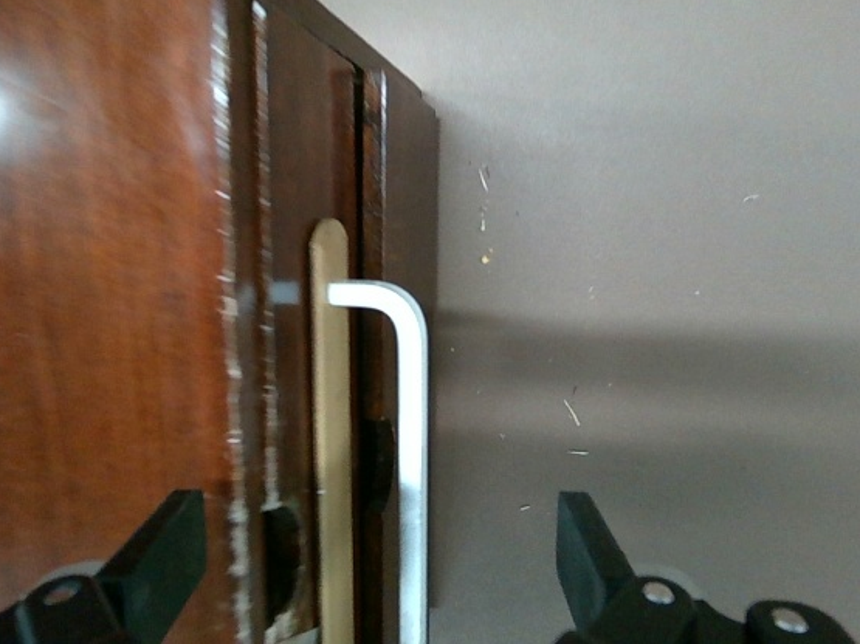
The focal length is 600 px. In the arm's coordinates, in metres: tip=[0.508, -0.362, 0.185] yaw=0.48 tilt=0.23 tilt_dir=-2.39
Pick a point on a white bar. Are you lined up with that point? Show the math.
White bar: at (389, 299)
Where the gripper would land: (413, 449)
Gap right in the image ≈ -0.008 m
Gap up in the image ≈ 0.050 m
Image right, in the arm's axes = (cos(yaw), sin(yaw)) = (cos(0.48), sin(0.48)) = (0.887, 0.462)
Image up, in the arm's axes = (-sin(yaw), cos(yaw)) = (-0.462, 0.887)
Move = gap right × image right + gap up × image up = -0.008 × (0.887, 0.462) + 0.050 × (-0.462, 0.887) = (-0.030, 0.041) m
Goal = tip + move = (0.508, -0.362) + (-0.030, 0.041) = (0.478, -0.321) m
Length of the move = √((-0.030)² + 0.041²) = 0.051 m
Lined up (within 0.02 m)? 0.051 ≥ 0.02, so no
